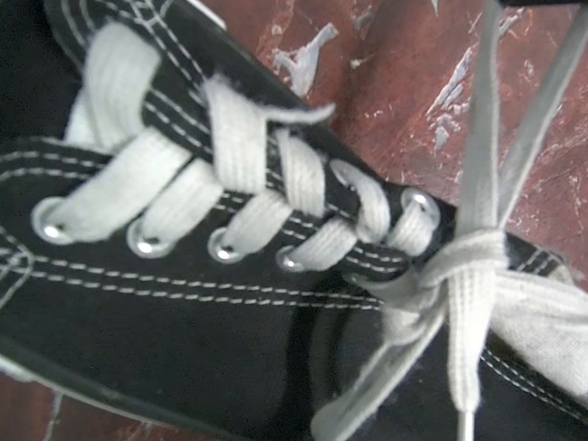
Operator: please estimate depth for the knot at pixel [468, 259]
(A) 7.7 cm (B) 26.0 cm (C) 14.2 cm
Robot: A
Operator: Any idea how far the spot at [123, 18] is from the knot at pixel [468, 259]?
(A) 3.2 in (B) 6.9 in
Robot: A
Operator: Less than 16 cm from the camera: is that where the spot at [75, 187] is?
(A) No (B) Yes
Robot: B
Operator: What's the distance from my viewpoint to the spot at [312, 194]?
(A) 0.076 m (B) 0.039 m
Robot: A
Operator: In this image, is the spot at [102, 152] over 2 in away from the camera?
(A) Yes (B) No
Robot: A
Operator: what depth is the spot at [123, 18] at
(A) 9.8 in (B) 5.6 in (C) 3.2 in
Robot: C
